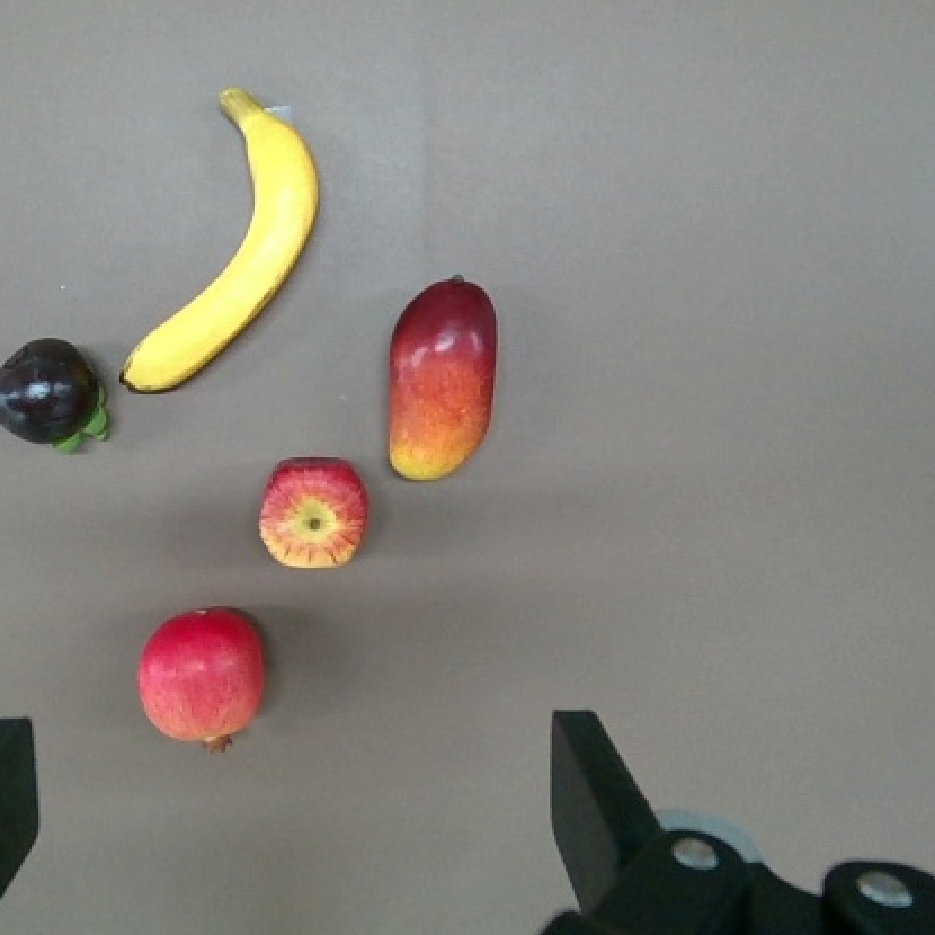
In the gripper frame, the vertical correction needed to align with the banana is 4.9 inches up.
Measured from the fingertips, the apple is 13.3 inches away.
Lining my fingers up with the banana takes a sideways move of 1.5 inches to the left.
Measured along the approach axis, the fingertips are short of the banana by 14.1 inches.
